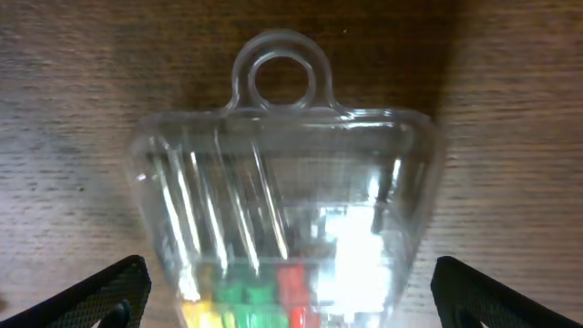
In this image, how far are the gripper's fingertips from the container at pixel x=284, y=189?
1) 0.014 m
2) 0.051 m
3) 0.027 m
3
